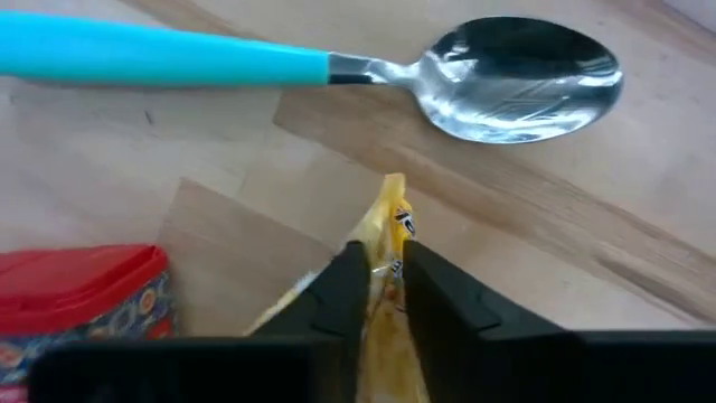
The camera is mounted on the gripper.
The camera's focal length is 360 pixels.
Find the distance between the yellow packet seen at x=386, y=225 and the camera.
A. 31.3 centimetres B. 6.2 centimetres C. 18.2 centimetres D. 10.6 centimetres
D
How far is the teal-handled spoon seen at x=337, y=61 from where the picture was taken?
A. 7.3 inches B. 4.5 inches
B
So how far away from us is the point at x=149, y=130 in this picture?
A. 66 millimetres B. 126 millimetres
B
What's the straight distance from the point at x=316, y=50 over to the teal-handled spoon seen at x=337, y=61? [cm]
0.7 centimetres.
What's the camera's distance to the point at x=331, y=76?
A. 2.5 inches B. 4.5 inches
B
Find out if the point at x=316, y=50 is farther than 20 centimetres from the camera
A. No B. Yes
A
